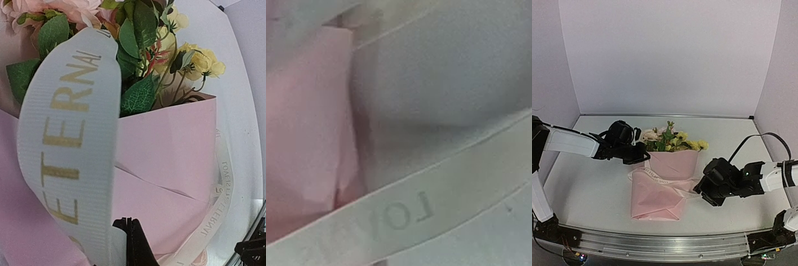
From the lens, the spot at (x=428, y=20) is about 5.8 inches away.
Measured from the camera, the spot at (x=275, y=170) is 6.1 inches away.
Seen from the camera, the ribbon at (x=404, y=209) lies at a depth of 6.0 inches.
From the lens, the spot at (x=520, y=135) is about 5.5 inches away.
